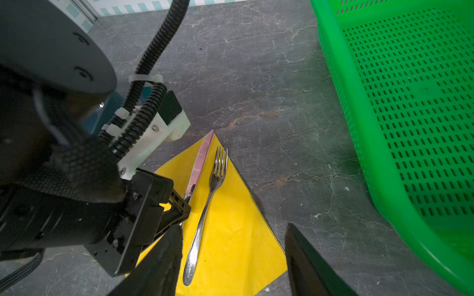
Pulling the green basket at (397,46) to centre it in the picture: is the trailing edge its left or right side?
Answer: right
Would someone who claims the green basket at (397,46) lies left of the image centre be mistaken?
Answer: yes
